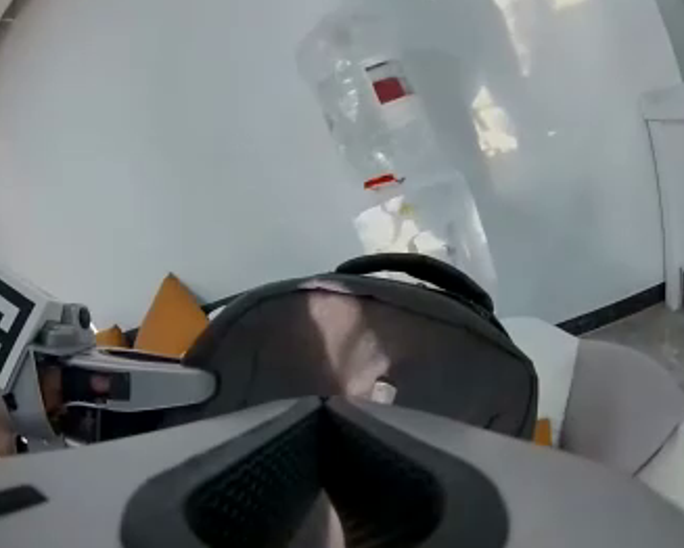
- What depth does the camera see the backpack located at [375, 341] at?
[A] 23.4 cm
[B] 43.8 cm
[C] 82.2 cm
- A
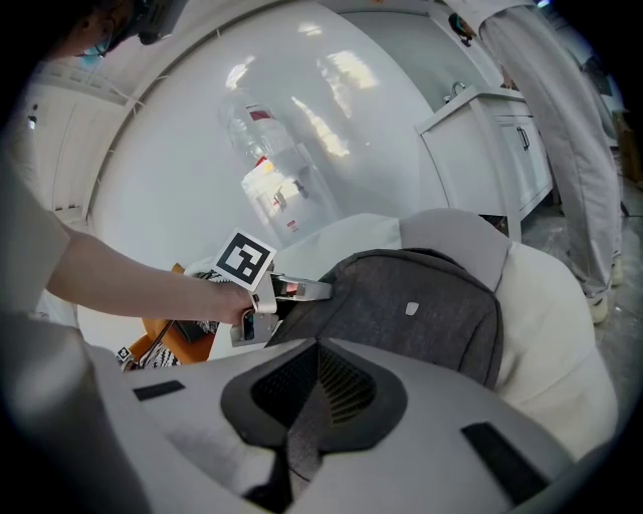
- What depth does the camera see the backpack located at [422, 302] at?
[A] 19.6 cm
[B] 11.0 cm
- A
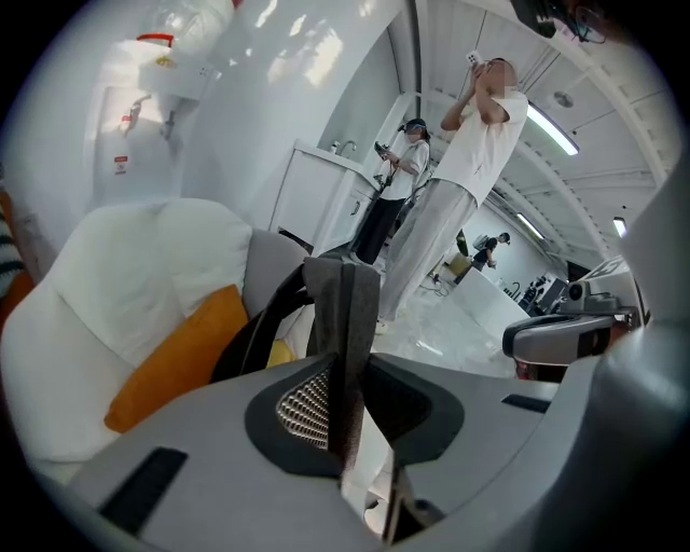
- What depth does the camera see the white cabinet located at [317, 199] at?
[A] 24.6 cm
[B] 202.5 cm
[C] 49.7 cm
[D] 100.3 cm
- D
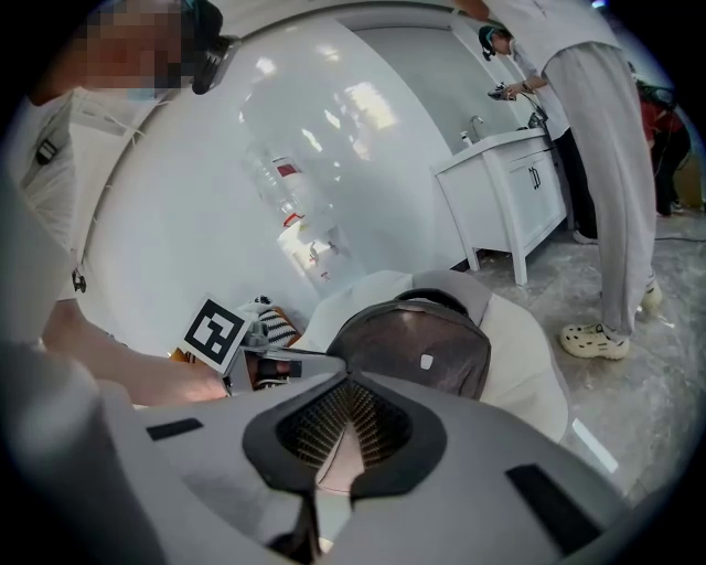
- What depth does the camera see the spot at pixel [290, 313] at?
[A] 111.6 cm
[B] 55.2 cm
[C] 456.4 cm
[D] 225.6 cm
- A
